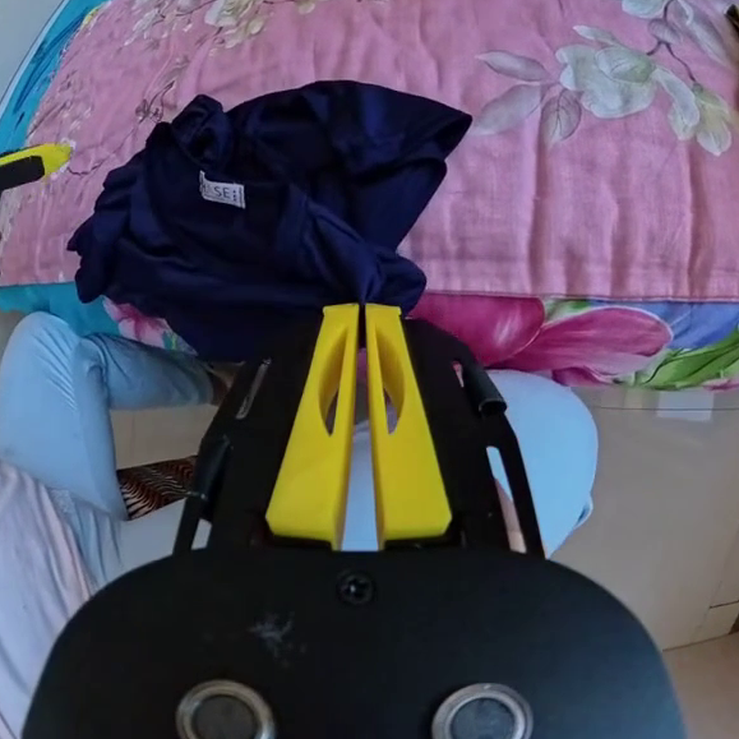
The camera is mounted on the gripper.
Out of the spot at (349, 5) and the spot at (434, 126), the one further from the camera is the spot at (349, 5).
The segment joining the spot at (492, 7) and the spot at (147, 114) has a length of 39.3 cm.
The camera sees the spot at (492, 7) at a depth of 17.4 cm.
